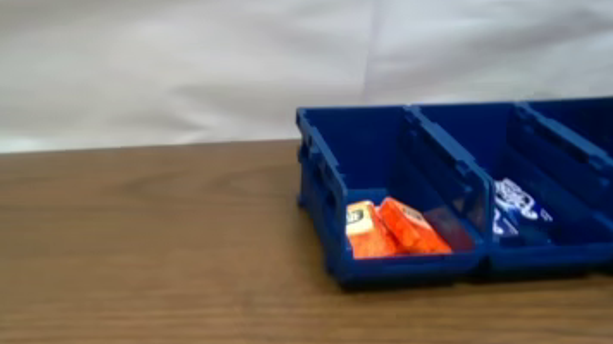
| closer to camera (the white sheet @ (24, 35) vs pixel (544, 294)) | pixel (544, 294) |
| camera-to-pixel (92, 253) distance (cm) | 42 |
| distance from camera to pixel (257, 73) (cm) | 58 |
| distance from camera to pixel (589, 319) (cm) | 40 |
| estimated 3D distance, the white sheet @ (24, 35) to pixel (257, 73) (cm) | 23 |
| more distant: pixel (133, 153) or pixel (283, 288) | pixel (133, 153) |
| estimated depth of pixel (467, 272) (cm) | 40 |
